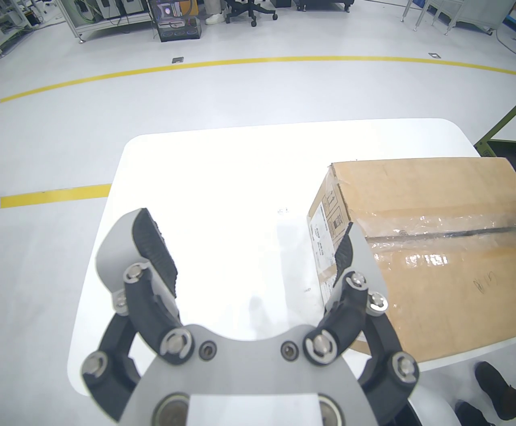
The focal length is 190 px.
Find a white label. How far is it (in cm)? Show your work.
Pixel: (319, 231)
Opposite edges: (316, 210), (327, 268)
Apparent span = √((327 - 316)² + (268 - 210)²) = 59 px
Real span ≈ 10.0 cm
Distance = focal length × real span / apparent span = 190 × 10.0 / 59 = 32.2 cm
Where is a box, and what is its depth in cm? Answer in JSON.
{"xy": [437, 222], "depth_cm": 23.1}
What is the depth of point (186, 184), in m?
0.46
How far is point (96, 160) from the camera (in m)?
1.29
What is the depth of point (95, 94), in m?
1.63
